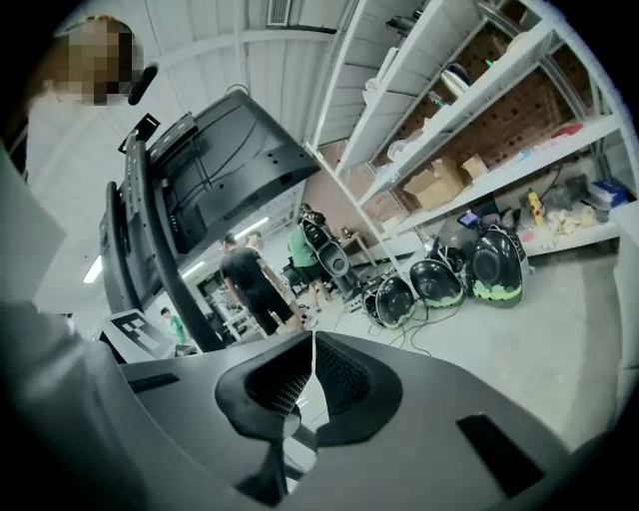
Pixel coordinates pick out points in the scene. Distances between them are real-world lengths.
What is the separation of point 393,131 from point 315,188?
7.830 feet

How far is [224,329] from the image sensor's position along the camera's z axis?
2793 mm

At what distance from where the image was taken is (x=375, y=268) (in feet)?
8.301

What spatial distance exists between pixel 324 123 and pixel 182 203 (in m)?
1.545

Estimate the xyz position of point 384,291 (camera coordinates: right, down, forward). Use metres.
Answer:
(0.459, 0.219, 0.952)

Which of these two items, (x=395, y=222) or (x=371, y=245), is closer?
(x=395, y=222)

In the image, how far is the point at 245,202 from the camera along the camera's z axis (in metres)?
0.326

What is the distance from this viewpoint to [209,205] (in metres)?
0.324

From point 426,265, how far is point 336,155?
2227mm

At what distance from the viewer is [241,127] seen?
375 mm

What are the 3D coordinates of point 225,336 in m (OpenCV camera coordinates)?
(-1.933, 1.653, 2.749)

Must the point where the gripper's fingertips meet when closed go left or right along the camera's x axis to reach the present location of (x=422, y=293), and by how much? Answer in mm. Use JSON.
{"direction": "right", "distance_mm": 712}

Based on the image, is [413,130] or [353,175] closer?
[413,130]

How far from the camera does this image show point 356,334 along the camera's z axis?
1295 millimetres

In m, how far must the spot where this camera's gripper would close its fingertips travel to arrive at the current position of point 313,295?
2.466

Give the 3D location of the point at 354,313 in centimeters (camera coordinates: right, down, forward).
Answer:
(45.2, 63.8, 168.5)

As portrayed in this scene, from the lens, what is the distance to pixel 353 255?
3.275 metres

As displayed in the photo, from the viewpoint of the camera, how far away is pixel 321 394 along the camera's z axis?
845 millimetres

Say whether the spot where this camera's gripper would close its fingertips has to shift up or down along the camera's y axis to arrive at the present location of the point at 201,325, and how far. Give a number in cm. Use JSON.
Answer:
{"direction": "down", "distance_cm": 8.9}

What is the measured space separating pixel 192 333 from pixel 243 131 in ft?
1.903

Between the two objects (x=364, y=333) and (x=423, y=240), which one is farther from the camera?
(x=423, y=240)

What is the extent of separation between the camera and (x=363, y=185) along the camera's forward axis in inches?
77.58

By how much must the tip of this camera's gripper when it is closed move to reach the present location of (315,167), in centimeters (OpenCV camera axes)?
(0.4, -30.3, 26.9)

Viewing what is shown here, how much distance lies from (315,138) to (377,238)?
1.285 m

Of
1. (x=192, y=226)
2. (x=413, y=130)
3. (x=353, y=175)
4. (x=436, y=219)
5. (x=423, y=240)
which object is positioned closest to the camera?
(x=192, y=226)

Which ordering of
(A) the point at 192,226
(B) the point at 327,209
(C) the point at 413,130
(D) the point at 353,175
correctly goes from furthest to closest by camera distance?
(B) the point at 327,209 → (D) the point at 353,175 → (C) the point at 413,130 → (A) the point at 192,226

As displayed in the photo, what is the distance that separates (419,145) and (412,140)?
157mm
